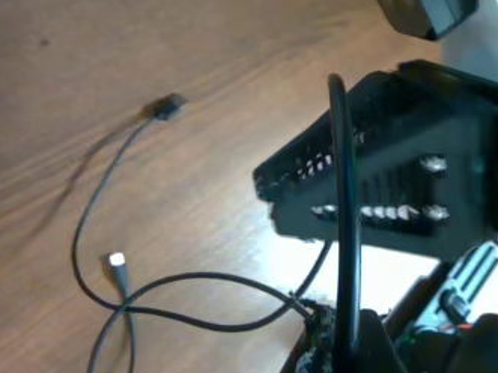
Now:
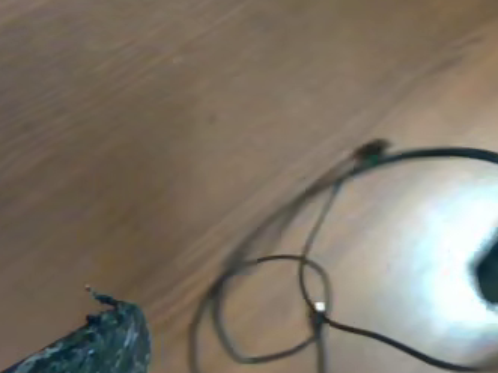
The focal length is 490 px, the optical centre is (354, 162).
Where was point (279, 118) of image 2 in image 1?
[125, 56]
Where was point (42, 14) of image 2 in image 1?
out of view
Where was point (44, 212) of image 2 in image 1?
out of view
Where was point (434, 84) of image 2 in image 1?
[294, 57]
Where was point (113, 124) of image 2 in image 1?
out of view
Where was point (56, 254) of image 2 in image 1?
out of view
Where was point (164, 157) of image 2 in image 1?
out of view
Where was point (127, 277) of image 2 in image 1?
out of view
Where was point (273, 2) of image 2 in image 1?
out of view
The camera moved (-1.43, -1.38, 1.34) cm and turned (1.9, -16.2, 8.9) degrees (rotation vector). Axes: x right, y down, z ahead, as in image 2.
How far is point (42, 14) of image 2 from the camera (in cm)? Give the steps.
Match in image 1: out of view, so can't triangulate
Estimated depth ≈ 40.4 cm
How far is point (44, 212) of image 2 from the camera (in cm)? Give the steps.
Match in image 1: out of view, so can't triangulate
Estimated depth ≈ 36.9 cm
